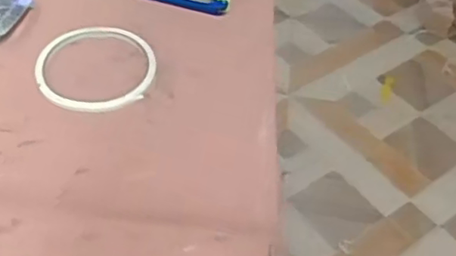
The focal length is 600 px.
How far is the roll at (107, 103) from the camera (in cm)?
45.7
